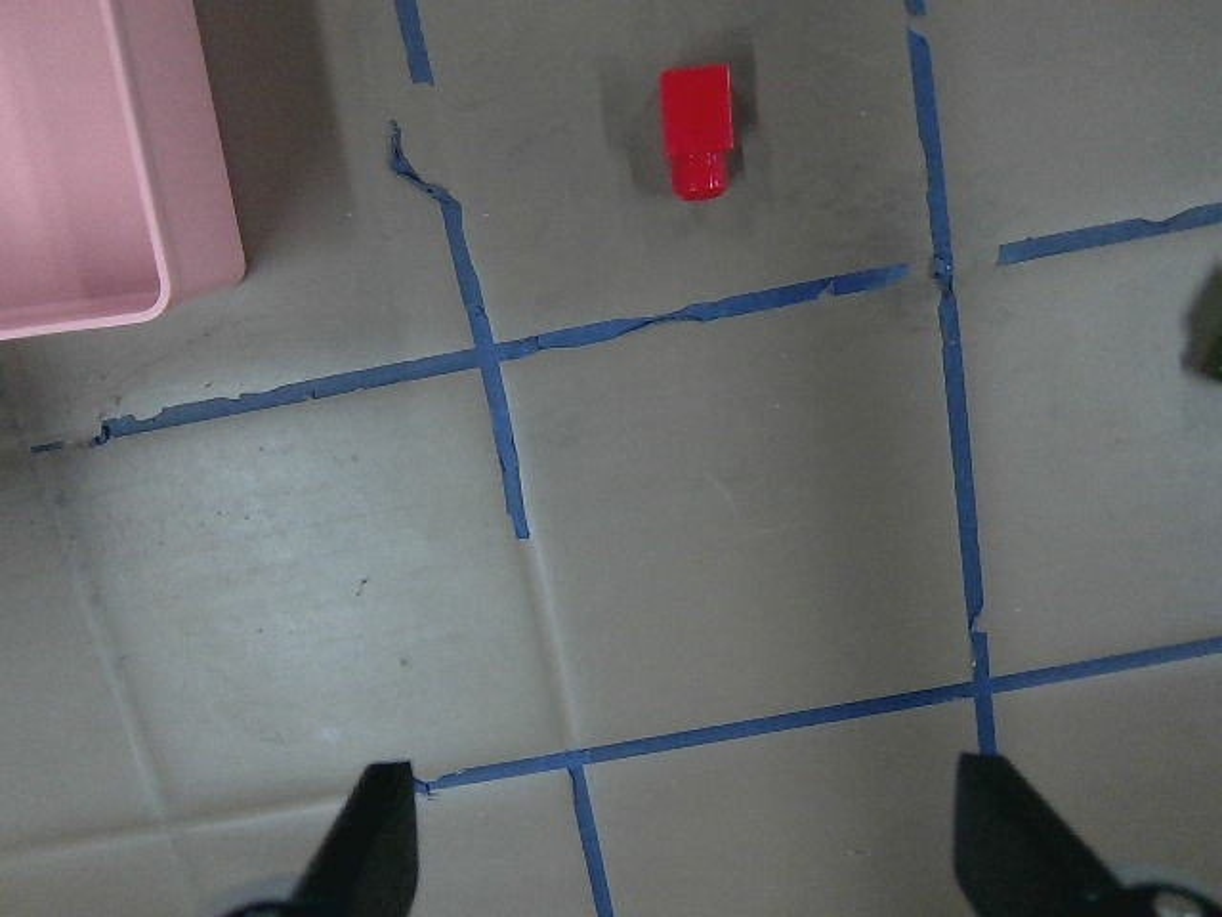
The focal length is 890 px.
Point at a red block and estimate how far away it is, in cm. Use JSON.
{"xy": [697, 123], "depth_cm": 40.6}
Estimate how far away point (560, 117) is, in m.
0.434
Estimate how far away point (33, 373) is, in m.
0.464
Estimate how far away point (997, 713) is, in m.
0.512
